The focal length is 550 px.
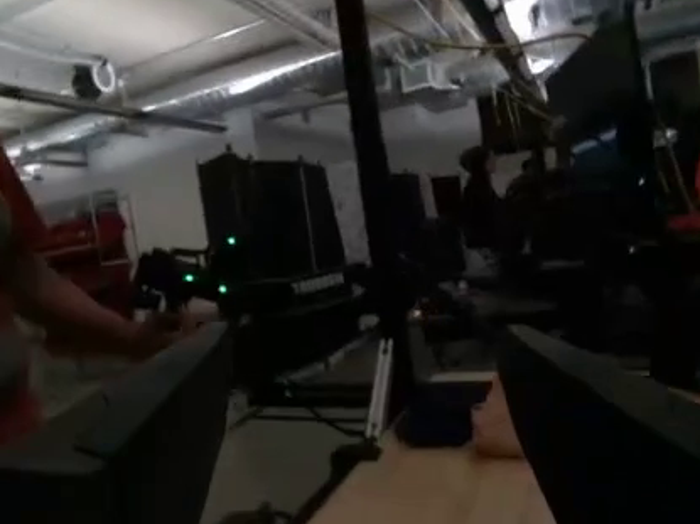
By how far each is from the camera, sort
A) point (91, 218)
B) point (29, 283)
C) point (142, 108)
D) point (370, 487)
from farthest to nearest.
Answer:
point (142, 108), point (91, 218), point (29, 283), point (370, 487)

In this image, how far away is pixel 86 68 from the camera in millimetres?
4671

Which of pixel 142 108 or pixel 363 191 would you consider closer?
pixel 363 191

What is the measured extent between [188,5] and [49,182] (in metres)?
2.423

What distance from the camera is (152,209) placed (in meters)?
5.120

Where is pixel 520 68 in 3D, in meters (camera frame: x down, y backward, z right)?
(-1.752, -4.974, 1.528)

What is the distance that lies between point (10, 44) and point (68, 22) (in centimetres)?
60.1

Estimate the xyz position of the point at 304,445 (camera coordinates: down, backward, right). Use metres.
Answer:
(0.252, -0.754, -0.064)

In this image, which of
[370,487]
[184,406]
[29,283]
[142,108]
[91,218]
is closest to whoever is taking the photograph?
[184,406]

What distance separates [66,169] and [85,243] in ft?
3.978

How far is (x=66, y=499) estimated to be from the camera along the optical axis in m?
0.049

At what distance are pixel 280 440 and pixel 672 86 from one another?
222.97 inches

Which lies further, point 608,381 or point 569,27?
point 569,27

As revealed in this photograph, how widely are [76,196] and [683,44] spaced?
5839 millimetres

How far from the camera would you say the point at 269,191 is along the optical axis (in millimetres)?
3764

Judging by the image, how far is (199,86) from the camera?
198.32 inches

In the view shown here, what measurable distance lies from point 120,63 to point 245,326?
4781mm

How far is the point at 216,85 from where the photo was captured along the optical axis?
16.460 ft

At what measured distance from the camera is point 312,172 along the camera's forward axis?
4.258 m

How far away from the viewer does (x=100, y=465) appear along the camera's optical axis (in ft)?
0.183

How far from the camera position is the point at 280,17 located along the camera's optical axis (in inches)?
157.33

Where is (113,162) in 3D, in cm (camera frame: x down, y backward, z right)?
(-97.6, -522.5, -231.6)
